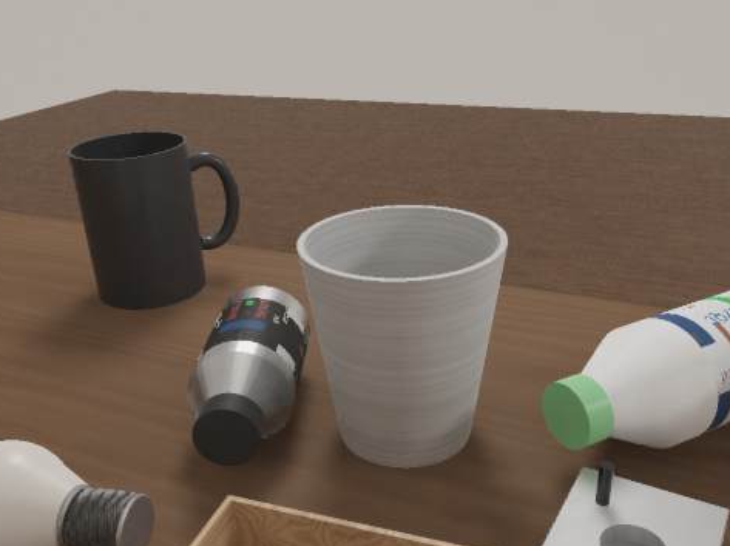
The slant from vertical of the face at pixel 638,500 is 90 degrees.
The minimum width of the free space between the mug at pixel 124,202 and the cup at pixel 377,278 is 6.6 inches.
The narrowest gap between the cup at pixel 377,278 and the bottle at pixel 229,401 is 0.6 inches.
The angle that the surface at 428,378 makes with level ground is 82 degrees.
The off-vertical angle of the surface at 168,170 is 0 degrees.
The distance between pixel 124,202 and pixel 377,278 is 9.6 inches.
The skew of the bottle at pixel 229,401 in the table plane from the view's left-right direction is 88 degrees.
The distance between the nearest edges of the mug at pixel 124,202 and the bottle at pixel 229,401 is 4.0 inches.
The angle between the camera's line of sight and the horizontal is 23 degrees.
